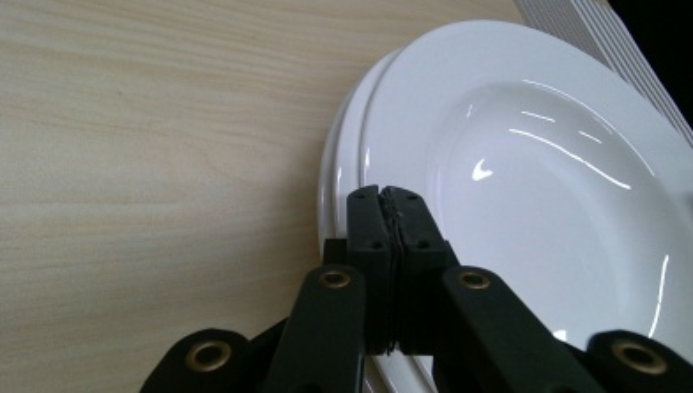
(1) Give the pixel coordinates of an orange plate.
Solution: This photo doesn't show any orange plate.
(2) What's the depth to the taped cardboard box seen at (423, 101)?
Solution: I can't answer that: there isn't a taped cardboard box in the photo.
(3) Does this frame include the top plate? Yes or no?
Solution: Yes.
